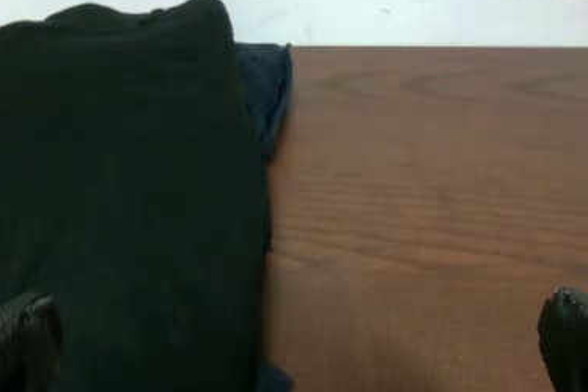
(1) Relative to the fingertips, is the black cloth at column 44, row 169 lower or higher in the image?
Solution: Higher
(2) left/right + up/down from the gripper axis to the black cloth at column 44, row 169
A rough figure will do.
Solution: 6in left; 3in down
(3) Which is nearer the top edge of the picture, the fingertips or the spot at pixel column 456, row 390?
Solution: The fingertips
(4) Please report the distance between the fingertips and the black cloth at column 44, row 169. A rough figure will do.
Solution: Approximately 10in
